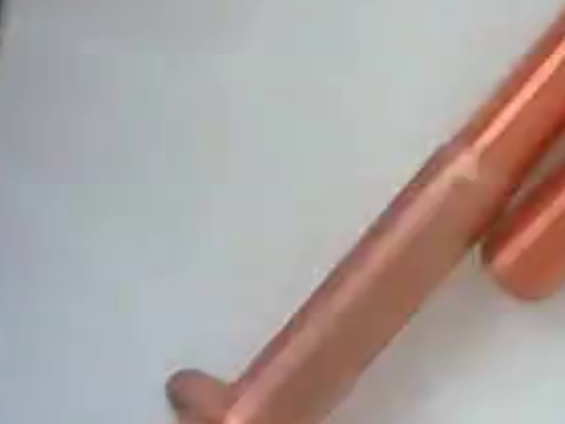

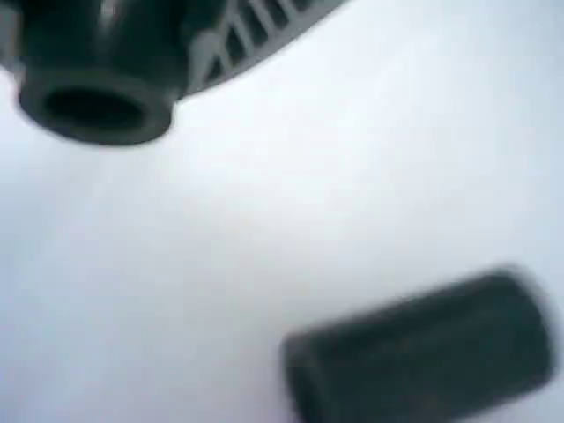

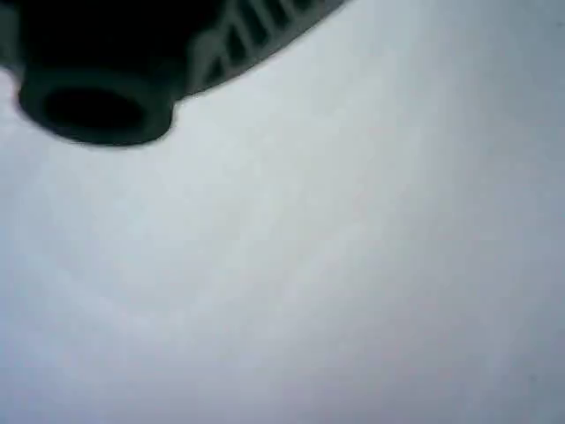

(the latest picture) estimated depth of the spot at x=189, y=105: 227 millimeters.
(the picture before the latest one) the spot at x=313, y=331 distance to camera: 182 millimeters.
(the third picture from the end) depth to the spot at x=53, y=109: 225 millimeters.
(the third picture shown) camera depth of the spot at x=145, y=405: 260 millimeters.
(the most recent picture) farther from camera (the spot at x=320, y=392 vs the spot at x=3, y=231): The spot at x=320, y=392.
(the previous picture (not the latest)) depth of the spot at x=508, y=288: 178 millimeters.
